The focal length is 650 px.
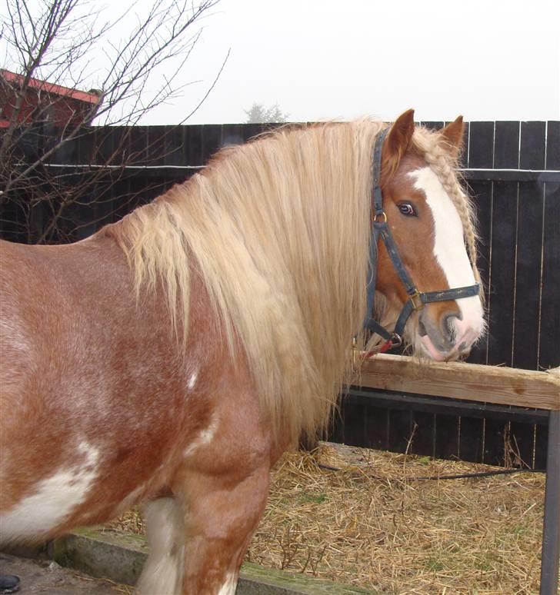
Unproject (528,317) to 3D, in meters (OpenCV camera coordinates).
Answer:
(1.58, 0.13, 4.16)

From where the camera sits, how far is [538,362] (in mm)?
4152

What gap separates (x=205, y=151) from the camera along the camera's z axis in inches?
189

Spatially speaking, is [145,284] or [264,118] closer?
[145,284]

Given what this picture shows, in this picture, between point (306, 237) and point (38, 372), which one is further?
point (306, 237)

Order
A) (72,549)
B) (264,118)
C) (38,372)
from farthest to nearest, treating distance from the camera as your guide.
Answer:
(264,118), (72,549), (38,372)

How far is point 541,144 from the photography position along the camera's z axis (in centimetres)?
409

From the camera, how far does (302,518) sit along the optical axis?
3.88 m

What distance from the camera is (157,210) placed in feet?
7.27

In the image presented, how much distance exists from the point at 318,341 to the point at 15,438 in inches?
42.9

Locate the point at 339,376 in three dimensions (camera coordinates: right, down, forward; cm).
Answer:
(22, 29, 242)

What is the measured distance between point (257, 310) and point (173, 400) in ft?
1.29

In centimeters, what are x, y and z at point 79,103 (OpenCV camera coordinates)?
(-130, -126, 423)

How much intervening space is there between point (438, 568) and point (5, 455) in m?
2.40

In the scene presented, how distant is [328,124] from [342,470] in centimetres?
291

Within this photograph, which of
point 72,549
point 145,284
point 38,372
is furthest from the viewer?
point 72,549

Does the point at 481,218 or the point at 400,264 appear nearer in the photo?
the point at 400,264

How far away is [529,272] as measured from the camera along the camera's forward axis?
413 cm

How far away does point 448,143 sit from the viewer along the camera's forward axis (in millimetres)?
2520

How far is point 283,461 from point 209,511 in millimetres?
2780

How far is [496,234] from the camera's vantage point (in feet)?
13.9

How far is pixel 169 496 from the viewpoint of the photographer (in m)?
2.14

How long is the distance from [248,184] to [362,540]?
2207mm
